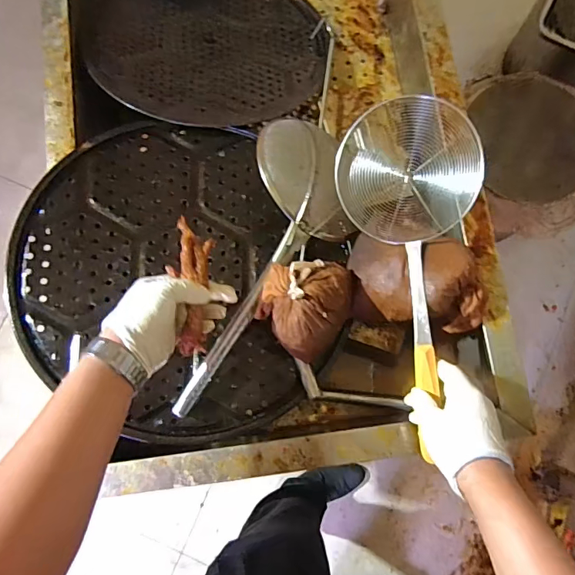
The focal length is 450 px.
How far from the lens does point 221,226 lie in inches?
25.77

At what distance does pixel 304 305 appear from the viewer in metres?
0.510

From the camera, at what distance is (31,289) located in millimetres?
594

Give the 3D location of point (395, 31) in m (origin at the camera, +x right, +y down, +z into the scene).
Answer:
(0.194, -0.461, 0.821)

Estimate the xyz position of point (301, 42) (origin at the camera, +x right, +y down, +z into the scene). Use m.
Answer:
(0.025, -0.422, 0.790)

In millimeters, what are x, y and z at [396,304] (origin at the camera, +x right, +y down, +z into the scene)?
(134, 21, 546)

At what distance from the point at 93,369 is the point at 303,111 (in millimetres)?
583

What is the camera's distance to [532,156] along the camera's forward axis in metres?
1.100

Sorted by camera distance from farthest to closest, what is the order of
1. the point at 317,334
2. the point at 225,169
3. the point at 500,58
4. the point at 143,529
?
the point at 500,58 → the point at 143,529 → the point at 225,169 → the point at 317,334

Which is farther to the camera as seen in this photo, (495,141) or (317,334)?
(495,141)

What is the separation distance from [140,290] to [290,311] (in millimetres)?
164

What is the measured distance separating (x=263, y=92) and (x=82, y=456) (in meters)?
0.584

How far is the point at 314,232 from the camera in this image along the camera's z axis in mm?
589

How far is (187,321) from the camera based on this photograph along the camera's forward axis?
1.706 feet

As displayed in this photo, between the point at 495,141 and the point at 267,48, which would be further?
the point at 495,141

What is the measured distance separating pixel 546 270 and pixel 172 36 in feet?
4.007

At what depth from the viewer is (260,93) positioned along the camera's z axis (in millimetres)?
721

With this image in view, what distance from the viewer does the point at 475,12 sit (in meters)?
1.461

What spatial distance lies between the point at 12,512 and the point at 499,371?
1.745 ft

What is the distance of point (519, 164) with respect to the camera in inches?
43.41

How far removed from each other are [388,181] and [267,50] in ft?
1.191

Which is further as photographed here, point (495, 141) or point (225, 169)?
point (495, 141)

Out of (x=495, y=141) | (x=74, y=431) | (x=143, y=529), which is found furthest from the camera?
(x=143, y=529)
